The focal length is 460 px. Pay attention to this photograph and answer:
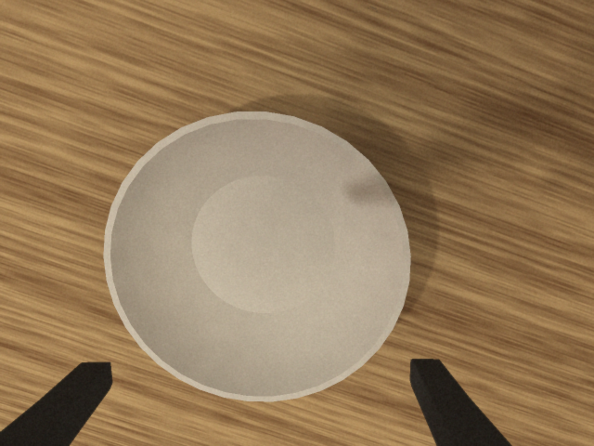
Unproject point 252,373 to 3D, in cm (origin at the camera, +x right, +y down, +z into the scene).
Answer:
(-2.2, 7.4, 22.5)

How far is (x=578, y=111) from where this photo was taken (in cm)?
21.2

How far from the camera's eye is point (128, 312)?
209 mm

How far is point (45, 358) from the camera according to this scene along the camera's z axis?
0.25 meters

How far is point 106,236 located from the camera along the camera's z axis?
0.649 feet

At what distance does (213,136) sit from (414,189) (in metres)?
0.10

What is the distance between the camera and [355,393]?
254 millimetres

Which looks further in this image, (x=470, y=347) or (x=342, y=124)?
(x=470, y=347)

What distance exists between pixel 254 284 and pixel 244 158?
0.07 meters

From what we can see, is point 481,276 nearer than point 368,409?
Yes

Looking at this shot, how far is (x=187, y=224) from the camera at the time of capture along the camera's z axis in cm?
22.6

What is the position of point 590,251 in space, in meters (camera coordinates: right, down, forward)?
(0.147, 0.014, 0.229)

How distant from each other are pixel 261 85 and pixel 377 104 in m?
0.06

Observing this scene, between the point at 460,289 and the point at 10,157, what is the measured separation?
0.24m

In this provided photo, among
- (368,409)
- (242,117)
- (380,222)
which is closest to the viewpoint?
(242,117)

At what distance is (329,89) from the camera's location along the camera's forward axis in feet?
0.70

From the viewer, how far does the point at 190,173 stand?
8.26 inches
